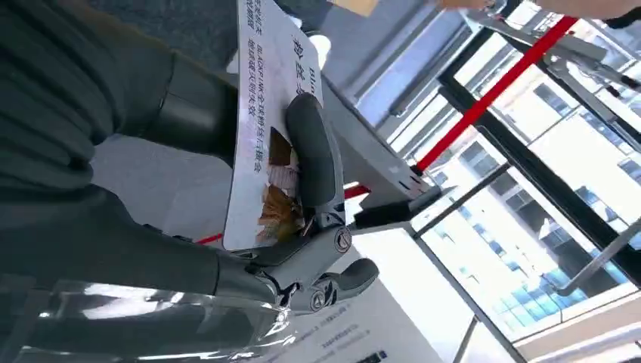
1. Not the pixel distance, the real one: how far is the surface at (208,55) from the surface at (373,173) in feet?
2.8 feet
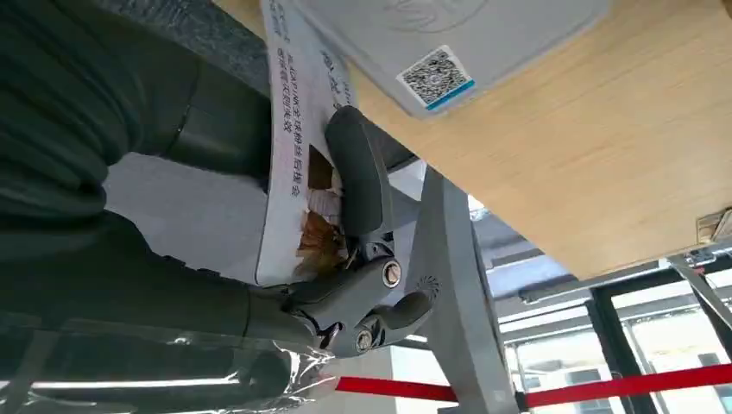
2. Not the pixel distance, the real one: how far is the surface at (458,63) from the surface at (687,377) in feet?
4.6 feet
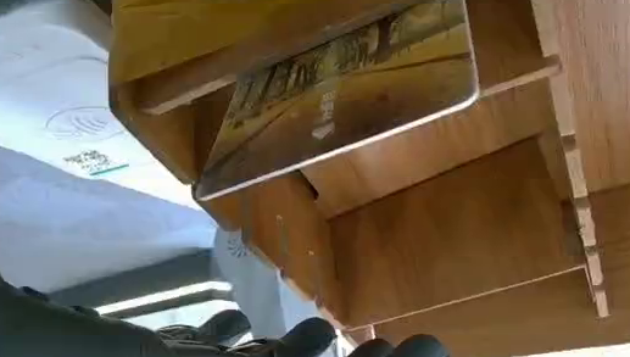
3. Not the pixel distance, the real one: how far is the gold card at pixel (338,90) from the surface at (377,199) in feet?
0.4 feet
